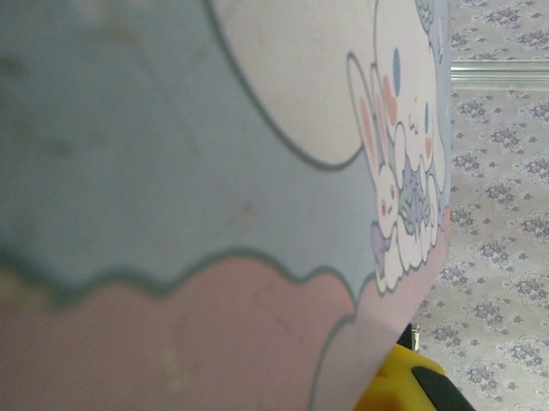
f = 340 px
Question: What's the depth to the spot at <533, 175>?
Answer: 645 mm

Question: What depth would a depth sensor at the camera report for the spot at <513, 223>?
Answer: 641 mm

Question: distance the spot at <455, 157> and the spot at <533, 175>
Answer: 145 mm

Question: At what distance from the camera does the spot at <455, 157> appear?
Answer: 694 mm

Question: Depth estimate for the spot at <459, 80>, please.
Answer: 707 mm

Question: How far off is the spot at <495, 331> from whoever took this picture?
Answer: 615 mm

